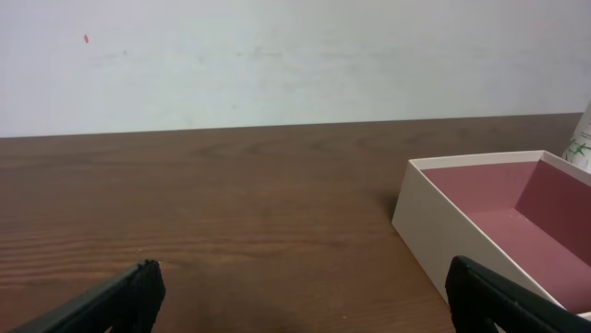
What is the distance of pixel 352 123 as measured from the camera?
637 mm

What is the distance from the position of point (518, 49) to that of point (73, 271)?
831 millimetres

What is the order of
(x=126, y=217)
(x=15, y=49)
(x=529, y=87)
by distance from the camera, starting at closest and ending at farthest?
(x=126, y=217) → (x=15, y=49) → (x=529, y=87)

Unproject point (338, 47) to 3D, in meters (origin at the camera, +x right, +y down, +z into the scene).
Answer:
(0.073, -0.217, 0.545)

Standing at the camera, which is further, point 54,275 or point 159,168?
point 159,168

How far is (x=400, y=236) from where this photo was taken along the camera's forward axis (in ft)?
1.171

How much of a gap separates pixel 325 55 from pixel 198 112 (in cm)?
25.8

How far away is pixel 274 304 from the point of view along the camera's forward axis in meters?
0.274

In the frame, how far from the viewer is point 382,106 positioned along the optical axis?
0.627 m

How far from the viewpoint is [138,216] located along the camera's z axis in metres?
0.363

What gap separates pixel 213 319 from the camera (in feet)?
0.851

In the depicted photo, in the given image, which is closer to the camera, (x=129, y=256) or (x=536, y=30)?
(x=129, y=256)

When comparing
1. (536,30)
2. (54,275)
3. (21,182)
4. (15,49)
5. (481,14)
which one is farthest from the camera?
(536,30)

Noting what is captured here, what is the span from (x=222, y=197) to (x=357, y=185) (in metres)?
0.195

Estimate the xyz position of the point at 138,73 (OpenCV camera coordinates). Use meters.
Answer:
(-0.269, -0.157, 0.502)

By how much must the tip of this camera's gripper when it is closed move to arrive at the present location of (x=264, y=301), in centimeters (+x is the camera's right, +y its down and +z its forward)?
(-3.0, 9.1, 18.2)

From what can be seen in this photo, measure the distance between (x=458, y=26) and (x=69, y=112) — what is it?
0.724 metres

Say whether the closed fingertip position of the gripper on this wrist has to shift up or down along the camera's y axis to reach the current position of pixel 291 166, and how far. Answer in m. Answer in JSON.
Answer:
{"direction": "up", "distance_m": 0.033}

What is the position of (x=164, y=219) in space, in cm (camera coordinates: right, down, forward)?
(-16.2, 6.4, 36.2)

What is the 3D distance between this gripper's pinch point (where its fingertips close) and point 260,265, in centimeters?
23.1

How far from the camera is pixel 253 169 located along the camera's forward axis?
0.467m

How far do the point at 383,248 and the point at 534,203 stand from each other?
8.18 inches

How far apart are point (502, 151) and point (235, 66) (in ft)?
1.706

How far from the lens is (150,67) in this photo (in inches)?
19.72

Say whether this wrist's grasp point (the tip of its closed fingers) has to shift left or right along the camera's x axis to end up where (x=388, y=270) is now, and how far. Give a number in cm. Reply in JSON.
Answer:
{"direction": "right", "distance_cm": 9.5}

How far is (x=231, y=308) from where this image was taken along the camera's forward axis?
0.884 ft

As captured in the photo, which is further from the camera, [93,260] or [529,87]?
[529,87]
